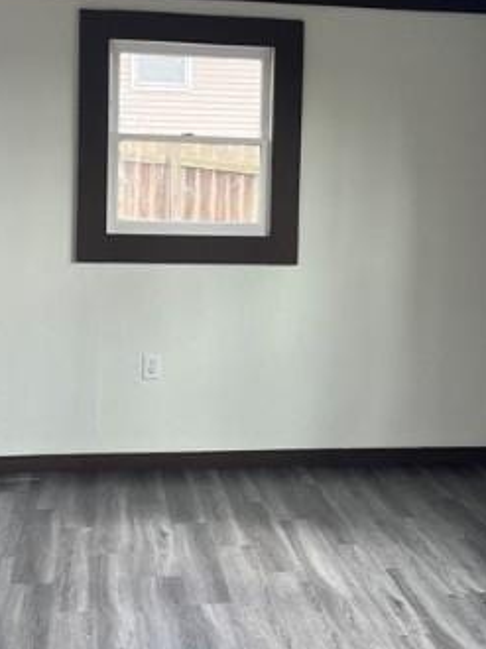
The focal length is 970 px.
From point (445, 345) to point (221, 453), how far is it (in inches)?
49.3

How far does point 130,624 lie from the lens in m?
3.27

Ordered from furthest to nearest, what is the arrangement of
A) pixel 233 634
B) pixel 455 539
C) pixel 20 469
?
1. pixel 20 469
2. pixel 455 539
3. pixel 233 634

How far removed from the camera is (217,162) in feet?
15.4

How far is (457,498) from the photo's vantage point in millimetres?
4514

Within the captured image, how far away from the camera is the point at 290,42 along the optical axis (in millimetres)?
4590

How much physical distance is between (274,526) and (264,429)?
793mm

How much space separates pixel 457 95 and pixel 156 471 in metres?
2.39

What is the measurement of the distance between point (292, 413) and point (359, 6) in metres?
2.04

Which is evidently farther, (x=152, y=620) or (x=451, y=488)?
(x=451, y=488)

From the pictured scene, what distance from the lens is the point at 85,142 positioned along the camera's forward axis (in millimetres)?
4561

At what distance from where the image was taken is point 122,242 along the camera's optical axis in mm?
4653

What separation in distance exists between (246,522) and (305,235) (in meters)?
1.41

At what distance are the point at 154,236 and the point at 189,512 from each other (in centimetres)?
129

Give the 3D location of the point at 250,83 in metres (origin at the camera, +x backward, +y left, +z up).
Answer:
(-4.68, -0.04, 1.19)

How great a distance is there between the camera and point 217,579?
3624mm

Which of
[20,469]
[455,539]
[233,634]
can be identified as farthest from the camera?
[20,469]

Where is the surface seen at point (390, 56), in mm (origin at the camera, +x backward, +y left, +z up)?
(-4674, -733, 1336)

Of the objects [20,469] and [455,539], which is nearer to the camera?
[455,539]

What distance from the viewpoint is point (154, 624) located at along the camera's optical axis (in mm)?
3268

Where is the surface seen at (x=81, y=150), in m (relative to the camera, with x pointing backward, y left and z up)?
(-4.57, 0.76, 0.83)

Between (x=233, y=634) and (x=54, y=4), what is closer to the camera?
(x=233, y=634)

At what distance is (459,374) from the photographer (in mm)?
4946
